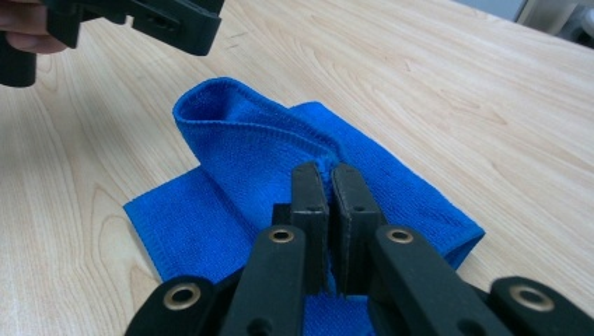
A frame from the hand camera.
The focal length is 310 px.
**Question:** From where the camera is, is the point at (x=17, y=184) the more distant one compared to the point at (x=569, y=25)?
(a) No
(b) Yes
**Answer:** a

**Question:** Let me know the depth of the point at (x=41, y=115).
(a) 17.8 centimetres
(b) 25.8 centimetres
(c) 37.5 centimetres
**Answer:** b

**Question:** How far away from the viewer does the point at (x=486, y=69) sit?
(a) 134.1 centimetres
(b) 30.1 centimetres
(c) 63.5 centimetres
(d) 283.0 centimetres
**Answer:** b

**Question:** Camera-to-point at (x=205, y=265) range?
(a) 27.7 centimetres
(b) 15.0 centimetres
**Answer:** b

